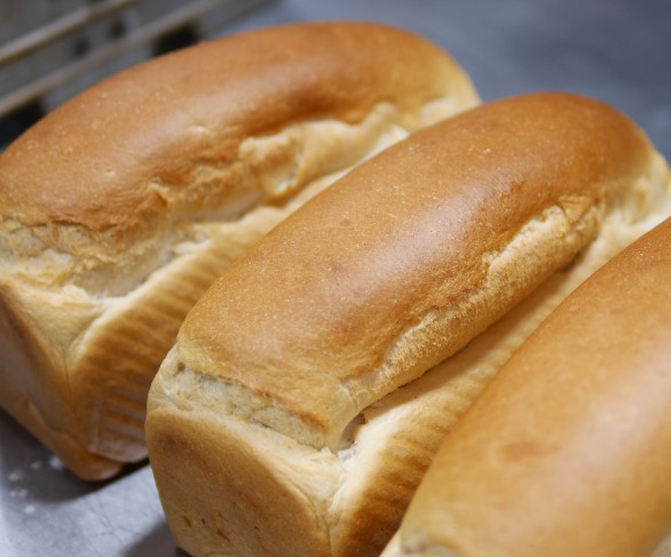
<question>How much distance lies between the point at (595, 191) and the golden brown crust at (409, 259), point to point, in centimetres? Round it.</question>
<answer>Around 11 centimeters.</answer>
<question>Find which of the point at (223, 222) and the point at (468, 262) lies farther from the camera.</question>
<answer>The more distant is the point at (223, 222).</answer>
<question>Is it the point at (583, 356) or the point at (595, 191) that's closer to the camera?</question>
<answer>Should be the point at (583, 356).</answer>
<question>What is the depth value of the golden brown crust at (409, 259), in centimetres? Round it.</question>
<answer>About 56 centimeters.</answer>
<question>how far apart the point at (583, 356) and the point at (468, 262)
Answer in centimetres. Round it.</question>
<answer>Estimated: 8 centimeters.</answer>
